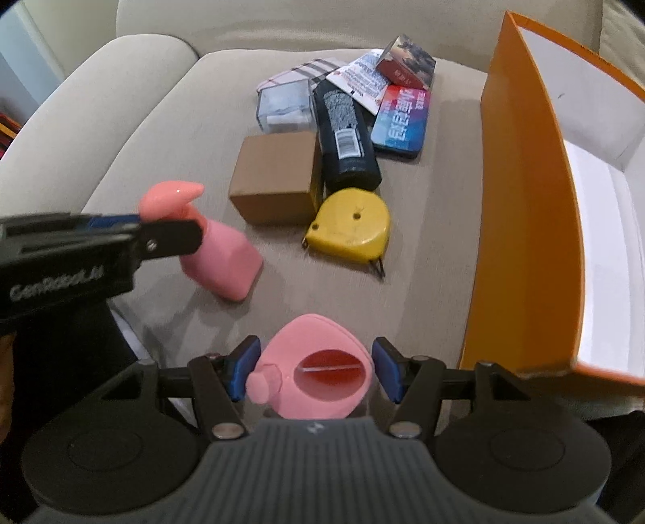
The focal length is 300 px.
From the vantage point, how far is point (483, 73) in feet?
0.913

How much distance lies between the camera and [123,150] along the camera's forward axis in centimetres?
31.4

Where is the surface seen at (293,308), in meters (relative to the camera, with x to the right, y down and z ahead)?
(-0.014, 0.026, 0.197)

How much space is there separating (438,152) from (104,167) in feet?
1.314

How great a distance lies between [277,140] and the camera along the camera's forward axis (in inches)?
7.66

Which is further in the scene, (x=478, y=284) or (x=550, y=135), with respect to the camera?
(x=478, y=284)

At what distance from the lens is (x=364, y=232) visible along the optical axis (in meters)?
0.187

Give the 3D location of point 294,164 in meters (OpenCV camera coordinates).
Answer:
(-0.013, -0.068, 0.184)

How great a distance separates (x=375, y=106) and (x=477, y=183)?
0.110m

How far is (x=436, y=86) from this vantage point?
26.8cm

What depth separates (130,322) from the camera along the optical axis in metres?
0.213

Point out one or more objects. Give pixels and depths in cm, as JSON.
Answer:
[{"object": "pink rounded case", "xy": [319, 363], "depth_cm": 12.7}, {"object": "sofa cushion", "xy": [423, 282], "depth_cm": 19.0}, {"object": "open orange box", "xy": [524, 202], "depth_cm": 11.9}, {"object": "bottle", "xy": [222, 254], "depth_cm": 16.8}]

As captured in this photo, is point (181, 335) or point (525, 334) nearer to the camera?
point (525, 334)

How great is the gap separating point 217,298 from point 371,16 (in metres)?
0.414

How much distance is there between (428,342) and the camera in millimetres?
175

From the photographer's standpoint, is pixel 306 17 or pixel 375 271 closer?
pixel 375 271

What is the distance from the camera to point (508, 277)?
125mm

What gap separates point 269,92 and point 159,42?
1.194ft
